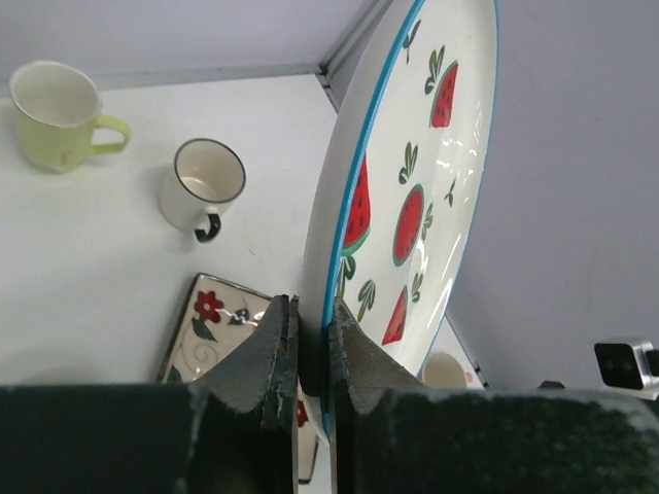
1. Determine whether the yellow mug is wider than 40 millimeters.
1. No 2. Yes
2. Yes
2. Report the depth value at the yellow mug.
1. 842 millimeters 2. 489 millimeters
2. 489 millimeters
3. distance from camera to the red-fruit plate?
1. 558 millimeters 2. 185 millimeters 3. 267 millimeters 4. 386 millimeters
2. 185 millimeters
